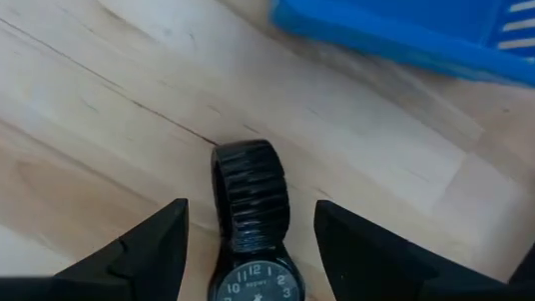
how far is the black watch at (247, 240) away from the gripper tips
Answer in cm.
1.0 centimetres
